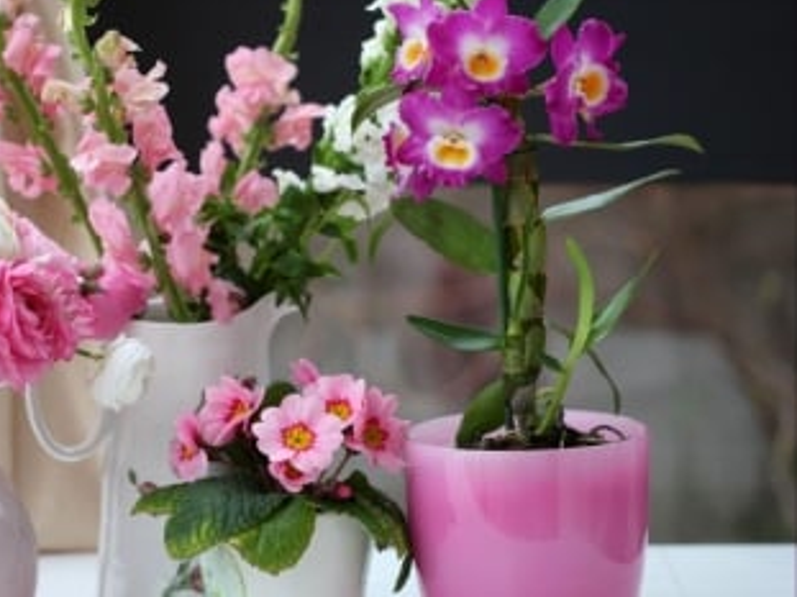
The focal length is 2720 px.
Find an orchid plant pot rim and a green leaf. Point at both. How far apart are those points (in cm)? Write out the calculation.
Orchid plant pot rim: pixel (572, 416), depth ≈ 152.3 cm
Green leaf: pixel (208, 511), depth ≈ 142.9 cm
Offset in the image plane ≈ 20.8 cm
Depth offset = 152.3 - 142.9 = 9.4 cm
Distance = √(offset in the image plane² + depth offset²) = √(20.8² + 9.4²) = 22.8 cm
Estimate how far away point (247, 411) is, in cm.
145.7
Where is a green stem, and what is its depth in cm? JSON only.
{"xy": [521, 285], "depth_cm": 146.6}
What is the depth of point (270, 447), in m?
1.433
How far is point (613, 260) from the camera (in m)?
2.023
